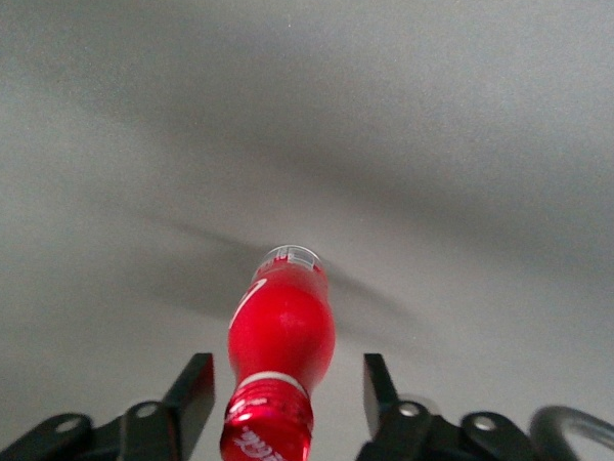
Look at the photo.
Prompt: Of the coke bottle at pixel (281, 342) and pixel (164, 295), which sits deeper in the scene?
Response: Pixel (164, 295).

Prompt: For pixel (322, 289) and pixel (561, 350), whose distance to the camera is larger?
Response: Pixel (561, 350).

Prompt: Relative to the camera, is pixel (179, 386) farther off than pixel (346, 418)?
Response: No.

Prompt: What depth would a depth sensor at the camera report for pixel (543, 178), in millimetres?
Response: 283 millimetres.

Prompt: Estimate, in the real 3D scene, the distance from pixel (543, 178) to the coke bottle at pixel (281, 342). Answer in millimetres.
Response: 240 millimetres.

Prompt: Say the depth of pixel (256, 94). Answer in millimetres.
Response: 270 millimetres.

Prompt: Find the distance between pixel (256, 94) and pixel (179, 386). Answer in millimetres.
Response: 206 millimetres.

